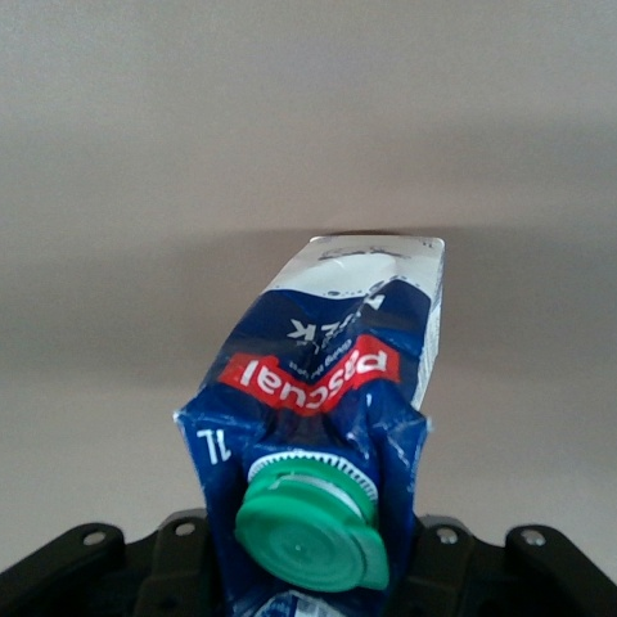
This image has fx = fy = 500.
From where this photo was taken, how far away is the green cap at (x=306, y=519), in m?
0.101 metres
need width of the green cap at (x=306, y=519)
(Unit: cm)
3.0 centimetres
